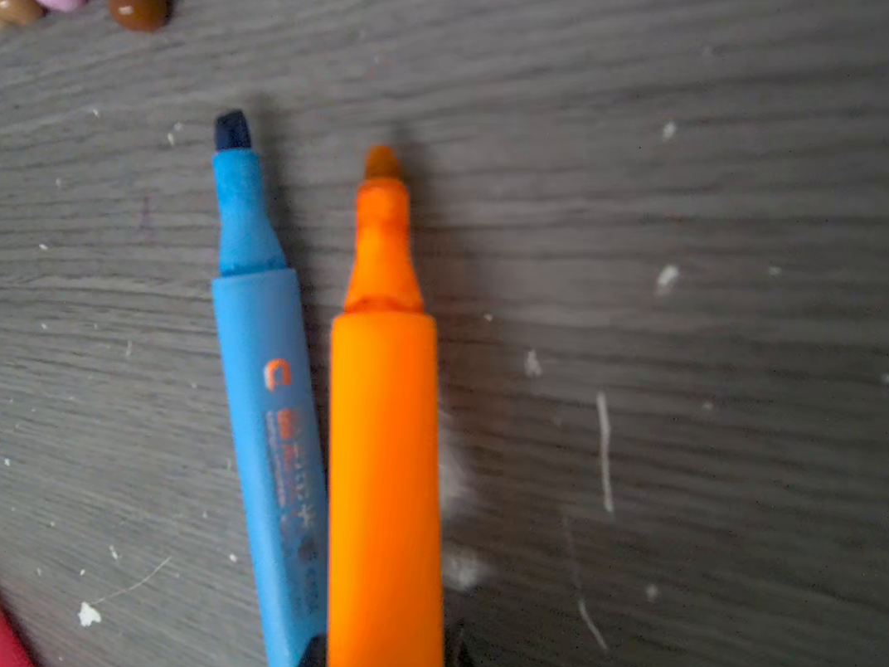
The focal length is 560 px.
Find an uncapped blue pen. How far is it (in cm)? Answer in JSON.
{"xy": [270, 401], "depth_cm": 9.6}
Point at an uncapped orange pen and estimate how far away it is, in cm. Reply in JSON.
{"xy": [384, 401], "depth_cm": 7.3}
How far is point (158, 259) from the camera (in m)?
0.119
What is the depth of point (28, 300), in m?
0.145
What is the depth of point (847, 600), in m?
0.071
